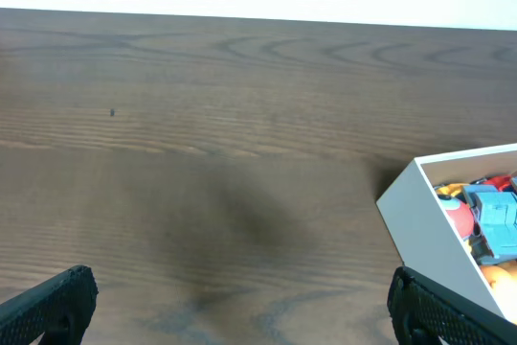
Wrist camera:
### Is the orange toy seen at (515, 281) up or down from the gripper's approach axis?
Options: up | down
down

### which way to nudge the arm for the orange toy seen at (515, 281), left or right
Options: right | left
right

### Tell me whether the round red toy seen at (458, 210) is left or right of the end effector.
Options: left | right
right

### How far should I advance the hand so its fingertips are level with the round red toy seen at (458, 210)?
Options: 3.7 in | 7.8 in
7.8 in

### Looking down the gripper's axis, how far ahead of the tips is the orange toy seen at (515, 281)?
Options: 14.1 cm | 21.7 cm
14.1 cm

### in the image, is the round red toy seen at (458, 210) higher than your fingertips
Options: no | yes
yes

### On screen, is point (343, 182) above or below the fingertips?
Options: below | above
above

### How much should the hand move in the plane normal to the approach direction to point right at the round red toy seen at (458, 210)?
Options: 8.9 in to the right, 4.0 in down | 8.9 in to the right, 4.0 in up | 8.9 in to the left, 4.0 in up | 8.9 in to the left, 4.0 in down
8.9 in to the right, 4.0 in down

